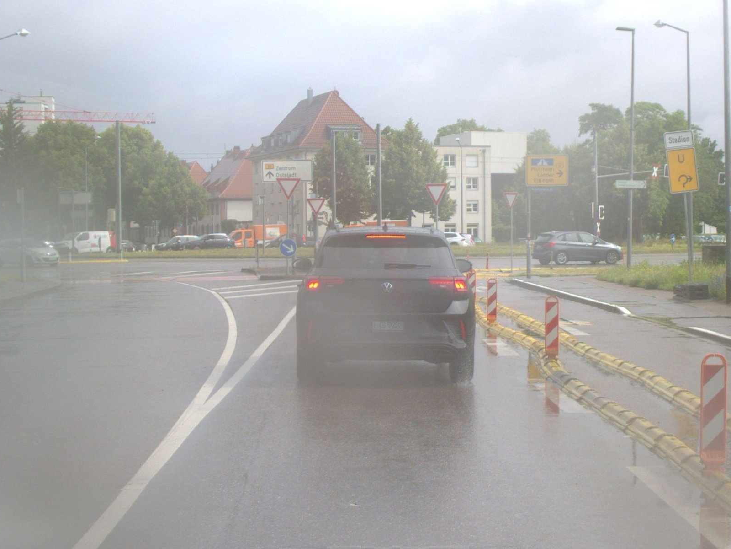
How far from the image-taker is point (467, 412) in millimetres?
14591

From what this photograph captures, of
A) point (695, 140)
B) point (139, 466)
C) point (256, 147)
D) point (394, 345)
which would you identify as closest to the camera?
point (139, 466)

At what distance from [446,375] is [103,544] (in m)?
7.10

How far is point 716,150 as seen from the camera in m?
32.4

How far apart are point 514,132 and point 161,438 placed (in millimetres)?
44945

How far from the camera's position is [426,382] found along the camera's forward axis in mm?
14729

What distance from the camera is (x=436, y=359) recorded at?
14.7 metres

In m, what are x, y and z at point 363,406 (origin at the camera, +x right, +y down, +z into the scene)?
(-0.02, 1.22, 14.63)

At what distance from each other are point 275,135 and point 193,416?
4298cm

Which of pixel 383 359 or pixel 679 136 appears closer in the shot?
pixel 383 359

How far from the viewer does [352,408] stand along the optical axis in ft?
47.7

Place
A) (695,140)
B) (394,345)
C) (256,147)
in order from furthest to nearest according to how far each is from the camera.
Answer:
(256,147) > (695,140) > (394,345)

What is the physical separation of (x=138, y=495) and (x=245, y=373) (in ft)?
24.9

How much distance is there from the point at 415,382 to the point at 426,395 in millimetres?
201

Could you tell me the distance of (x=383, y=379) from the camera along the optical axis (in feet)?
48.0

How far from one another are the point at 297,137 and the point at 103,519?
48.0 m

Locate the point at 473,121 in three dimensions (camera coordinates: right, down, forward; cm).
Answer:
(358, -506, 5200)

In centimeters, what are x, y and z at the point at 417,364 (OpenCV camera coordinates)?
(49, 84, 1482)

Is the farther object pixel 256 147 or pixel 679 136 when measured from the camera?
pixel 256 147

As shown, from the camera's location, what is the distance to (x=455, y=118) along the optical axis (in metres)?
56.0

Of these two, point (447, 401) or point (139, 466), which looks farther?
point (447, 401)

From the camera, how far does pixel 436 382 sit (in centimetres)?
1474

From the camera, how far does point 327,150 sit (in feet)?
184
